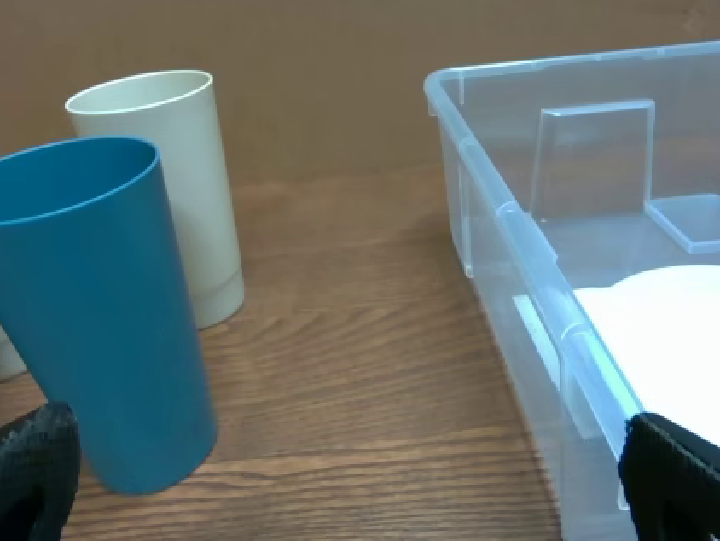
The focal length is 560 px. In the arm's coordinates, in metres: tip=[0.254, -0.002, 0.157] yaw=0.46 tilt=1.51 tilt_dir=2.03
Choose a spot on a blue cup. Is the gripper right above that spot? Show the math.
Blue cup: pixel (52, 217)
Going straight down, the gripper lands: below the image
Gap right in the image ≈ -0.110 m
Gap up in the image ≈ 0.111 m
Image right, in the arm's axes = (cos(yaw), sin(yaw)) = (cos(0.46), sin(0.46)) = (0.896, 0.444)
Image up, in the arm's axes = (-sin(yaw), cos(yaw)) = (-0.444, 0.896)
Move = gap right * image right + gap up * image up = -0.110 * (0.896, 0.444) + 0.111 * (-0.444, 0.896) = (-0.148, 0.051) m
New position = tip + move = (0.254, -0.002) + (-0.148, 0.051) = (0.106, 0.049) m
Length of the move = sqrt((-0.148)^2 + 0.051^2) = 0.157 m
Lined up (within 0.02 m)? 0.157 >= 0.02, so no
